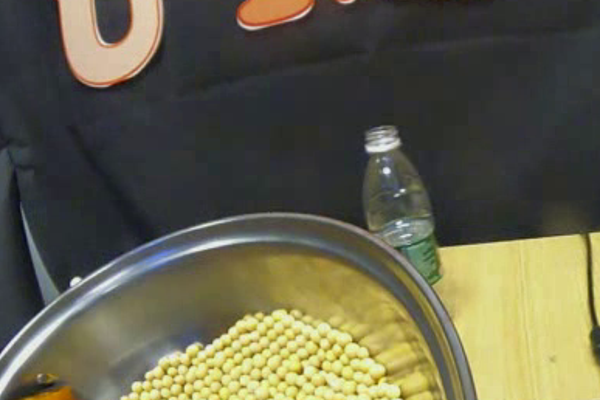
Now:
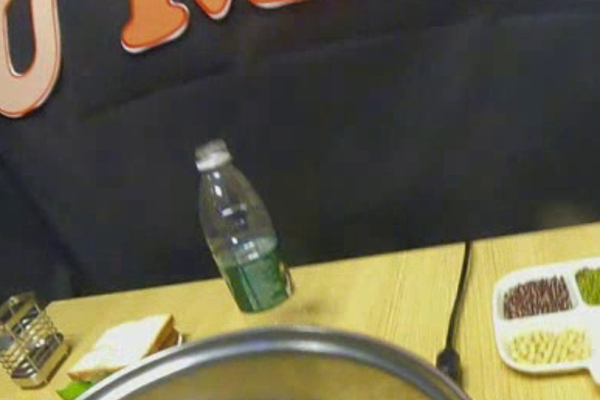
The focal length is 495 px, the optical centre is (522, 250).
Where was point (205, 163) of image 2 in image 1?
[375, 147]
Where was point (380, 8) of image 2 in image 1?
[508, 10]
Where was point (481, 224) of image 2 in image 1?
[591, 218]
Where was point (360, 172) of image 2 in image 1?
[478, 163]
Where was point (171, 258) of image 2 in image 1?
hidden
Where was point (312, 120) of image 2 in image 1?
[435, 110]
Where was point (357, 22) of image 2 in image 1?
[485, 21]
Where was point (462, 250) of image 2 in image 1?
[580, 241]
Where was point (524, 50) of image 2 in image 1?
out of view
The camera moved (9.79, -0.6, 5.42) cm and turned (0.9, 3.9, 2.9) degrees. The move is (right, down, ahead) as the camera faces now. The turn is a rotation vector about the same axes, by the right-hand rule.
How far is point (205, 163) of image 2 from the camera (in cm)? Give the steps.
Same point in image 1: (375, 147)
Lens distortion: too large to triangulate
Depth ~ 34.1 cm
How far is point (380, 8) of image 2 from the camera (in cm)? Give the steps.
Same point in image 1: (508, 10)
Lens distortion: too large to triangulate
Depth ~ 50.3 cm
